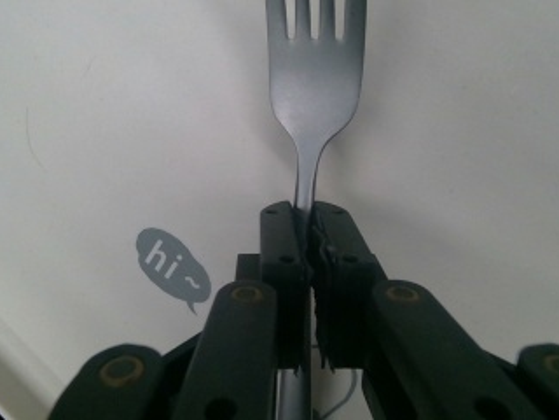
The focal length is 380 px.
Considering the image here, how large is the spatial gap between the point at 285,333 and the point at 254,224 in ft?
0.18

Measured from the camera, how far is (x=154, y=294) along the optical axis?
13.6cm

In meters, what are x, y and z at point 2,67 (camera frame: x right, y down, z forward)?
(-0.101, -0.052, 0.134)

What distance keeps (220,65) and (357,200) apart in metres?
0.06

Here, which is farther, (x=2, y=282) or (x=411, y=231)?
(x=2, y=282)

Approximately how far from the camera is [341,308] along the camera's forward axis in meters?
0.08

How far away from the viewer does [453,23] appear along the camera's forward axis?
4.29 inches

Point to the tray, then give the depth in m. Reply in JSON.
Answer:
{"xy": [58, 132], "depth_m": 0.134}

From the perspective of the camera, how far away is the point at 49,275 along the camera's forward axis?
14.2 cm

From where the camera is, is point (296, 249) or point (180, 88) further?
point (180, 88)

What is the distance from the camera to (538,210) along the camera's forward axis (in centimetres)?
11.2

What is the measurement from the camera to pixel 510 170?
4.39 inches

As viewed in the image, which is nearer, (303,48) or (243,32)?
(303,48)

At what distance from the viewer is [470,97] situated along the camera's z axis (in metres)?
0.11

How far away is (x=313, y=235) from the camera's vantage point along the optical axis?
91mm

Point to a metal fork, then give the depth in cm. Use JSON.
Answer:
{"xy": [315, 83], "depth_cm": 8.9}

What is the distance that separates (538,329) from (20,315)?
0.18 metres

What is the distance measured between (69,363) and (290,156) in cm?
11.8

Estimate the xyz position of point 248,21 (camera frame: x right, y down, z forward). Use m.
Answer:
(-0.010, -0.059, 0.118)
